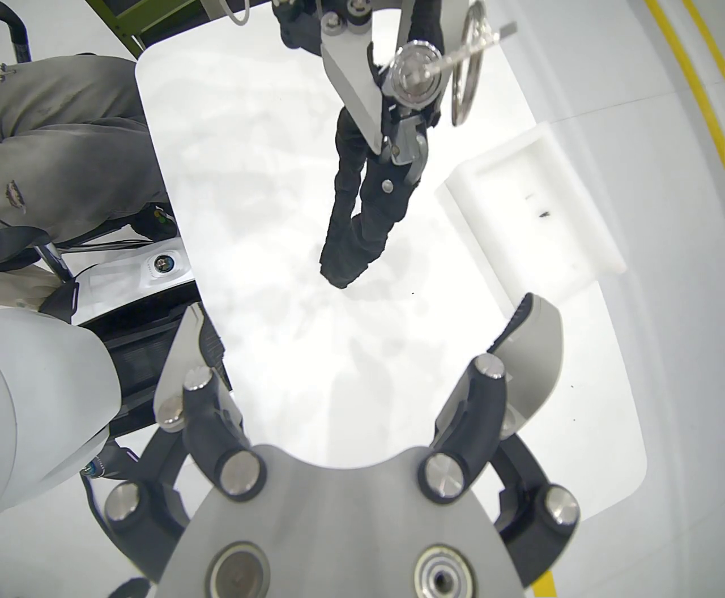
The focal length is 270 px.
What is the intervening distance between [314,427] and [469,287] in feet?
1.043

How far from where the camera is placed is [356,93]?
0.104m

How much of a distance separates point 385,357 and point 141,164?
2.050 ft

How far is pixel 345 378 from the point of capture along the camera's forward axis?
0.407 meters

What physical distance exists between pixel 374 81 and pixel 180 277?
70.3 cm

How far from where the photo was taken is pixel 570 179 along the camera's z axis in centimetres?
36.9

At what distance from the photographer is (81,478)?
3.198 ft

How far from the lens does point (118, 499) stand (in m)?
0.063

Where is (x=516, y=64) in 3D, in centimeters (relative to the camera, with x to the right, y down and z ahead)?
(69.1, -97.0, 104.9)

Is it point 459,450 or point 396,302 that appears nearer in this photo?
point 459,450

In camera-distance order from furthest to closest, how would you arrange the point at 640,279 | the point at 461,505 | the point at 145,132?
the point at 640,279
the point at 145,132
the point at 461,505

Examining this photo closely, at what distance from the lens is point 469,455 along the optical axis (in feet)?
0.212

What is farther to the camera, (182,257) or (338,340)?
(182,257)

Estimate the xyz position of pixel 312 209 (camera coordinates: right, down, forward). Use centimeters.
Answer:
(-6.5, -12.7, 41.4)

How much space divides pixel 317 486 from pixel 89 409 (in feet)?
1.474

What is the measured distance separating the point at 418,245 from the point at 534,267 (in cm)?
18.2

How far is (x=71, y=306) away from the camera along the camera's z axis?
26.05 inches

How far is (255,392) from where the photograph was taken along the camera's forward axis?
0.402m

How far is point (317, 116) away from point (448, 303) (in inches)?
14.19

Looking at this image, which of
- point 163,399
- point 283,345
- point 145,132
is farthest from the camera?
point 145,132

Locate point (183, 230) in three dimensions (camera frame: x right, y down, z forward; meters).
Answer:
(-0.264, -0.096, 0.408)

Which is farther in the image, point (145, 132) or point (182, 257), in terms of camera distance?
point (182, 257)

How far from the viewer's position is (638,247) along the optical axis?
1062 mm
